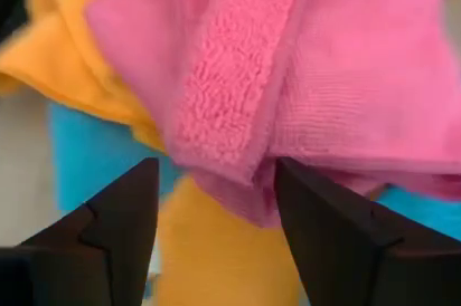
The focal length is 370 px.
Input: I need the blue towel at (97,151) at the pink towel at (266,92). Do I move it left or right in the picture?
Output: right
Input: For moving the pink towel at (266,92) to the blue towel at (97,151), state the direction in the image: up or down.
Output: down
Input: From the camera's viewpoint, does the blue towel at (97,151) sit closer or farther than the pink towel at (266,92)?
Output: farther
